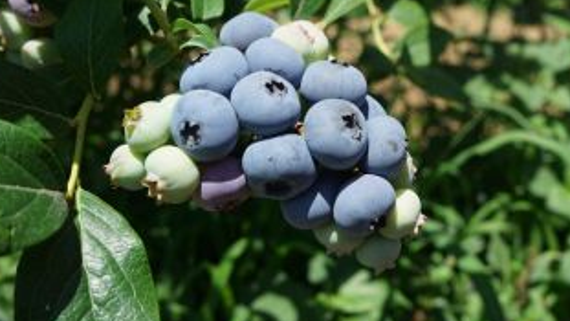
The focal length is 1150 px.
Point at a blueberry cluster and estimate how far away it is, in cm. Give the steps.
Position in the image: (279, 142)
Opposite edges: (140, 105), (418, 200)
Apparent size = √((418 − 140)² + (200 − 105)²) = 294 px
Physical size ≈ 6.3 cm
Depth = focal length × physical size / apparent size = 1150 × 6.3 / 294 = 24.6 cm
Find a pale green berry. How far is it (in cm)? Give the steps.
Position in the image: (171, 175)
Opposite edges: (154, 151), (187, 200)
Apparent size = √((187 − 154)² + (200 − 151)²) = 59 px
Physical size ≈ 1.3 cm
Depth = focal length × physical size / apparent size = 1150 × 1.3 / 59 = 25.3 cm
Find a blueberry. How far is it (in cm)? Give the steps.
Position in the image: (279, 167)
Opposite edges: (242, 169), (314, 164)
Apparent size = √((314 − 242)² + (169 − 164)²) = 72 px
Physical size ≈ 1.5 cm
Depth = focal length × physical size / apparent size = 1150 × 1.5 / 72 = 24.0 cm
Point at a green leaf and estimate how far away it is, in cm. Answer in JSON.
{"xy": [94, 32], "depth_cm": 26.9}
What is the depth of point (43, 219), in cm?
24.3
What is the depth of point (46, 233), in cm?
24.1
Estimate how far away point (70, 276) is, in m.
0.247
